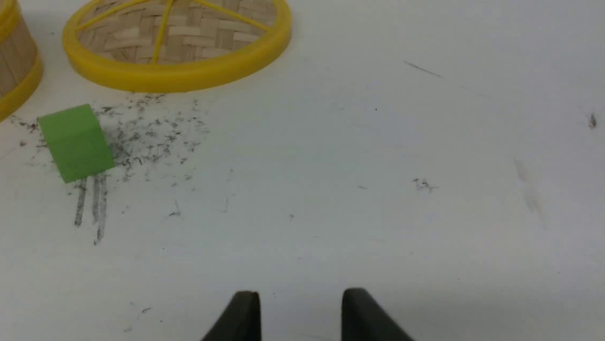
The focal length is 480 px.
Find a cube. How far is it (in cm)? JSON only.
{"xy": [75, 142], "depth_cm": 27.8}
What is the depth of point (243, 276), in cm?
23.7
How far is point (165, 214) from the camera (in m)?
0.269
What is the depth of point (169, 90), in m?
0.355
